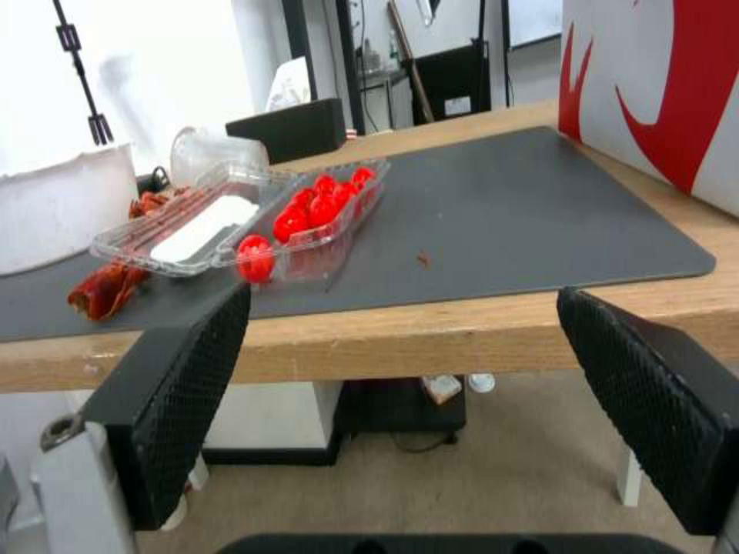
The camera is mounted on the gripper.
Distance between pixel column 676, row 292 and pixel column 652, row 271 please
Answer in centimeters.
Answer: I get 1.7 cm.
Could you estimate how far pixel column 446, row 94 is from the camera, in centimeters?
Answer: Roughly 264.0 cm from the viewpoint.
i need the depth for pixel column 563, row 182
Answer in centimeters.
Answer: Around 32.8 cm.
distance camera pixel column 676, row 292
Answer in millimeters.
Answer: It's 180 mm away.
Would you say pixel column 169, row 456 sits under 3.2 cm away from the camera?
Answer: Nope.
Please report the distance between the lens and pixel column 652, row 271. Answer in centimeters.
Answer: That's 19.6 cm.
